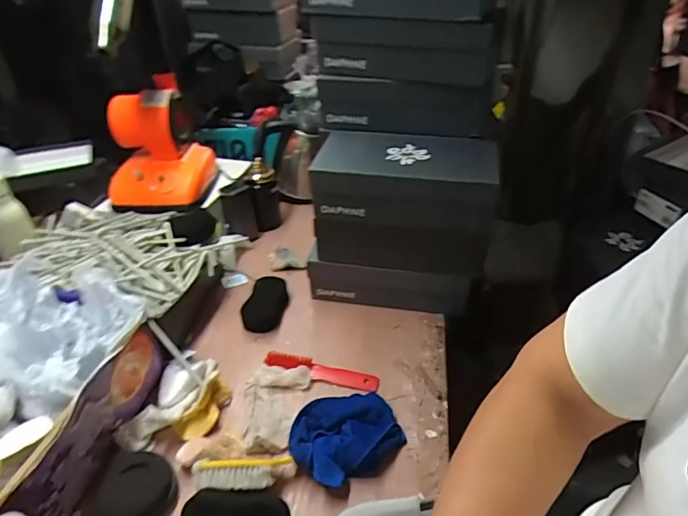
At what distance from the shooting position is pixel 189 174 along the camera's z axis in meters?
1.045

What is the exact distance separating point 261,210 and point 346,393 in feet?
1.629

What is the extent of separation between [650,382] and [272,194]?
90.5 cm

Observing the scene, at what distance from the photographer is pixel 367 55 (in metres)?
0.795

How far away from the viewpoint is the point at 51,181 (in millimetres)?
1112

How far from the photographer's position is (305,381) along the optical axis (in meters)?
0.772

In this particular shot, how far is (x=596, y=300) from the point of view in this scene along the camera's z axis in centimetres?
31.8

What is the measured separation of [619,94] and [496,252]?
50.2cm

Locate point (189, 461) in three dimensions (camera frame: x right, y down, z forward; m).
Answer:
(-0.202, 0.268, 0.657)

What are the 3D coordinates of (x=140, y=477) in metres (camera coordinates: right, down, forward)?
(-0.252, 0.273, 0.625)

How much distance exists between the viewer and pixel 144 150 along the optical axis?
990 mm

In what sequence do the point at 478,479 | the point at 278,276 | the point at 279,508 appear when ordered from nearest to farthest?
the point at 478,479, the point at 279,508, the point at 278,276

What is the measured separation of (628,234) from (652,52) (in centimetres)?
47.9

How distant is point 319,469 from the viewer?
628 mm

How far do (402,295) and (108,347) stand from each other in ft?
1.551

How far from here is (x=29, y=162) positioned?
1157mm

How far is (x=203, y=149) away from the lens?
1.097 metres

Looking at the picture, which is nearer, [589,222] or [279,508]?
[279,508]

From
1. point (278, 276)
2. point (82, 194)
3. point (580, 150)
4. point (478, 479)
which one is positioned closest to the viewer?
point (478, 479)

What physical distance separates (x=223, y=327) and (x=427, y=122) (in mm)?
502

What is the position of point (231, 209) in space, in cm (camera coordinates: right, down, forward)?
(-23.6, -10.3, 104.9)

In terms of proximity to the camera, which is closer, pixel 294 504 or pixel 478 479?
pixel 478 479
